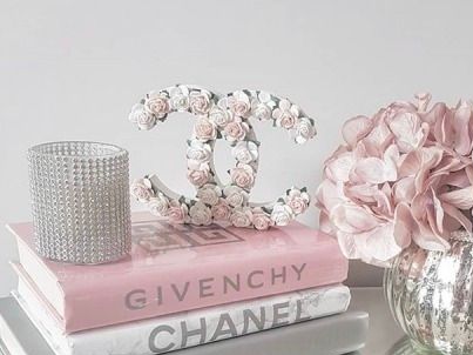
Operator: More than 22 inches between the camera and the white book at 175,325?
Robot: Yes
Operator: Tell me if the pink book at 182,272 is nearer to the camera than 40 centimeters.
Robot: No
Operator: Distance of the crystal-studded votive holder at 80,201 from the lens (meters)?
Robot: Approx. 0.830 meters
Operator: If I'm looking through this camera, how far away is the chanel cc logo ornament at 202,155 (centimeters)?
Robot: Approx. 93.2 centimeters
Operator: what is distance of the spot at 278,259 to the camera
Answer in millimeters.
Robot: Approx. 900 millimeters
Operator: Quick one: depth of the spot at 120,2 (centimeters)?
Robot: Approx. 101.9 centimeters
